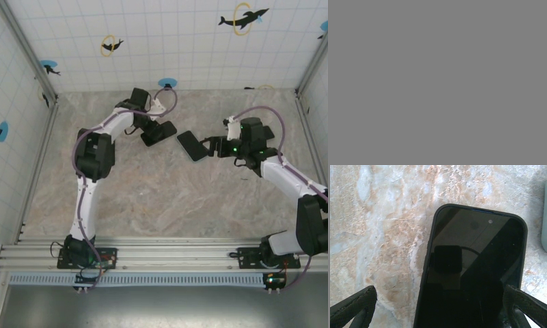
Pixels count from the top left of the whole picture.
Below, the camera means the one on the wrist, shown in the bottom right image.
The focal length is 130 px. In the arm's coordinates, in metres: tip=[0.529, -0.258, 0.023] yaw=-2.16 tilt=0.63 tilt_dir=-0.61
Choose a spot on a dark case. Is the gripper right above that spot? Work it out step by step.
Dark case: pixel (472, 267)
Spot straight below the gripper: (439, 292)
Gap right in the picture ~ 0.024 m
Gap up in the picture ~ 0.018 m
Picture right, in the arm's axes = (cos(yaw), sin(yaw)) = (cos(-2.16), sin(-2.16)) = (-0.556, -0.831)
Picture up, in the arm's axes = (-sin(yaw), cos(yaw)) = (0.831, -0.556)
Move = gap right * picture right + gap up * picture up = 0.024 * (-0.556, -0.831) + 0.018 * (0.831, -0.556) = (0.002, -0.030) m
New position = tip + move = (0.529, -0.258) + (0.002, -0.030) = (0.531, -0.288) m
Length of the move = sqrt(0.002**2 + (-0.030)**2) = 0.030 m
Lined up (within 0.02 m)? 0.030 >= 0.02, so no
